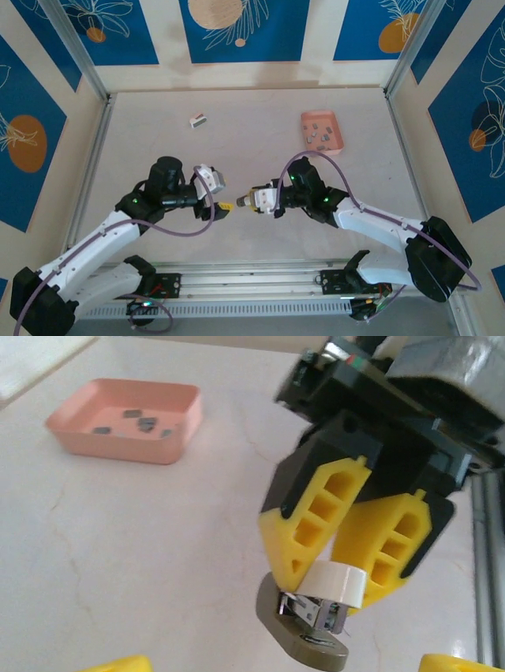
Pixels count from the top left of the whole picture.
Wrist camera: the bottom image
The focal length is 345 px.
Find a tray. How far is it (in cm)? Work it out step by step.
Position in the image: (122, 443)
Endpoints: (51, 414), (199, 426)
Size in the image = √((199 − 51)² + (426 − 414)²) = 148 px
Actual size ≈ 19.4 cm
Distance = focal length × actual size / size in the image = 345 × 19.4 / 148 = 45.2 cm
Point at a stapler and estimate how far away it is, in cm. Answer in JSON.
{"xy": [313, 613], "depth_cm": 14.0}
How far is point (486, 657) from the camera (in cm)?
28.4
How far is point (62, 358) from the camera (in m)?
0.655
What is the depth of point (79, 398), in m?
0.493
